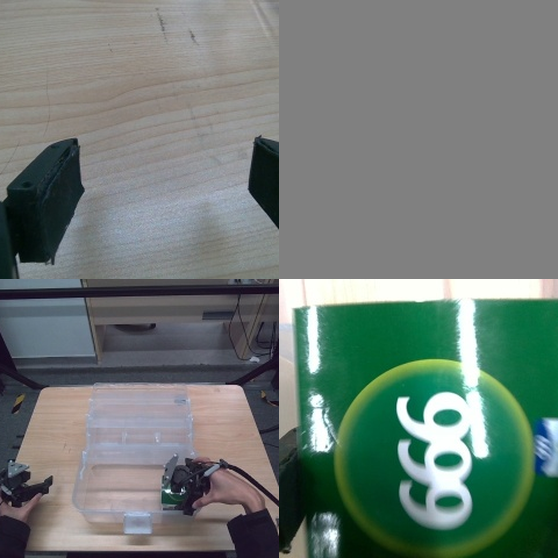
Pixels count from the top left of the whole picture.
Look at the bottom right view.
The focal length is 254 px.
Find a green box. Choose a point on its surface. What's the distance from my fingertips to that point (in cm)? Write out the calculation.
Where the fingertips would meet: at (422, 433), depth: about 11.2 cm
Green box: at (430, 396), depth: about 6.6 cm
Ahead = object depth - fingertip depth = 6.6 - 11.2 = -4.6 cm
Right of the fingertips: about -0.2 cm
Down from the fingertips: about -1.2 cm
Straight-line distance = sqrt(ahead^2 + right^2 + down^2) = sqrt((-4.6)^2 + (-0.2)^2 + (-1.2)^2) = 4.8 cm
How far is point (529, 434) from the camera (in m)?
0.07
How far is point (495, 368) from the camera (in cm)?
6.6
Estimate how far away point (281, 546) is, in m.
0.07
